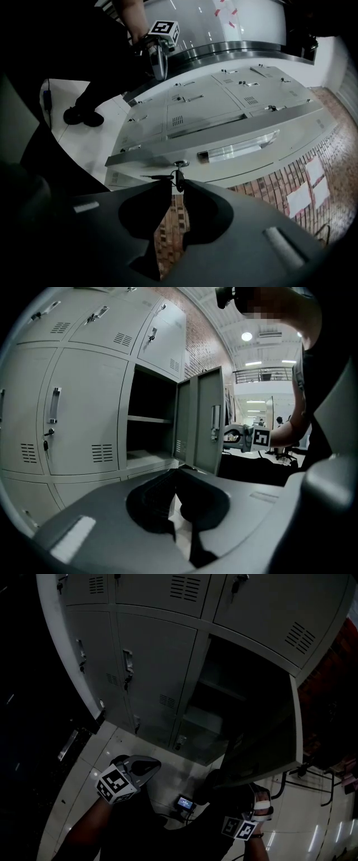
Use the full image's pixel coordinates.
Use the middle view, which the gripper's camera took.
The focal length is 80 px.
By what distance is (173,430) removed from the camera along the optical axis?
0.480m

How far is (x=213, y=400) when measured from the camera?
0.281 metres

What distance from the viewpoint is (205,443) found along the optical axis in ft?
0.999

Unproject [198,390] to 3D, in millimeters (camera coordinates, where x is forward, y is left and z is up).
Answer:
(324, -77, 163)

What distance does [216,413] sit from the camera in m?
0.260

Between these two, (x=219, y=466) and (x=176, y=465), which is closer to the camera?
(x=219, y=466)

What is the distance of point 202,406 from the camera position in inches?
12.40

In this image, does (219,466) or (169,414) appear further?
(169,414)

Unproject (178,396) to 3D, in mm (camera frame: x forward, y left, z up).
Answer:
(426, 5, 176)

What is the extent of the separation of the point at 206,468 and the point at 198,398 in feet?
0.907

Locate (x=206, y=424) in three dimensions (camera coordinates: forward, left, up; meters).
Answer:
(0.301, -0.099, 0.020)

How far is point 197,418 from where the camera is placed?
326 mm

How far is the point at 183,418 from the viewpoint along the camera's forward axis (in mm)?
394

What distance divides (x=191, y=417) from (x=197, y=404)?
2.29 inches

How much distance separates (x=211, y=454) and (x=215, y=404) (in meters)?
0.174

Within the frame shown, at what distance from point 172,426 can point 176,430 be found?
0.205ft

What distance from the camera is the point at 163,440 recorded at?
0.552m

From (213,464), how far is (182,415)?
0.846 ft

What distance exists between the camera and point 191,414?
0.347 m

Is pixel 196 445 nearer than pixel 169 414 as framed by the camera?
Yes

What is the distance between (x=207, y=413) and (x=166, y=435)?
0.311 meters
